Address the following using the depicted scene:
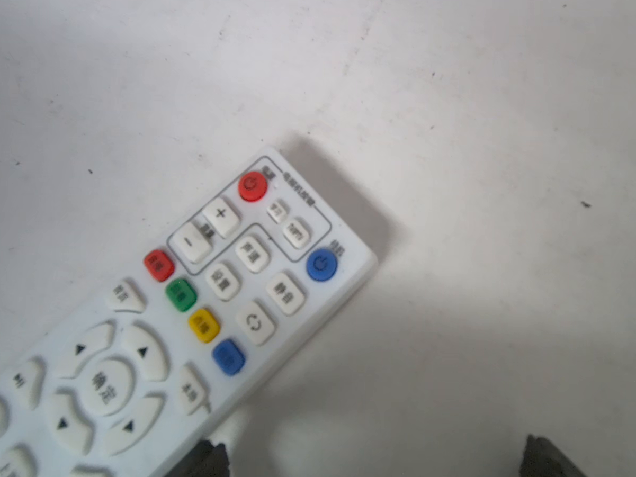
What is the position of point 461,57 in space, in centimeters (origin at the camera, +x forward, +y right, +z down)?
(12.3, 5.1, -6.0)

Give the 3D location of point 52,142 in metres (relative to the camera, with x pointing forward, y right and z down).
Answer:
(0.146, -0.093, -0.032)

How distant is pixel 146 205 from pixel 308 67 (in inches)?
2.84

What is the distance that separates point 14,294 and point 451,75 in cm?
16.1

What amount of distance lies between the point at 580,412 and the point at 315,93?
0.412ft

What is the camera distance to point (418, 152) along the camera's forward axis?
0.382 ft

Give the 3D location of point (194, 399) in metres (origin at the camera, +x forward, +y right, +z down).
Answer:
(0.097, -0.031, 0.039)

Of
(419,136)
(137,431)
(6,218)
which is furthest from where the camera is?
(6,218)

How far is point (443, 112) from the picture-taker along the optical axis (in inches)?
4.65

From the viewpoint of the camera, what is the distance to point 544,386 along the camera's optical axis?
0.09 meters

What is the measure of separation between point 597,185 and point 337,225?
0.274 feet

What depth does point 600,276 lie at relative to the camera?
3.75 inches

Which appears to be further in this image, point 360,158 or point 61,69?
point 61,69

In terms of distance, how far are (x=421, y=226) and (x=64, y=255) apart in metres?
0.12

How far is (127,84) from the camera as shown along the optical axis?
14.7 centimetres

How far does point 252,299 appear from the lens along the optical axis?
103 millimetres

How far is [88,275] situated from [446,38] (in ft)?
0.47

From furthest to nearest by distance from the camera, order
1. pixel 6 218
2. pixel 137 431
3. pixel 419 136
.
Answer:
pixel 6 218, pixel 419 136, pixel 137 431

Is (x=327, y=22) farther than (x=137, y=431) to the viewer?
Yes

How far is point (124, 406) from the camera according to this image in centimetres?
10.1

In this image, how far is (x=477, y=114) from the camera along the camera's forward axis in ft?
0.38

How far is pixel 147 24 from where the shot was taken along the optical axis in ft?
0.50
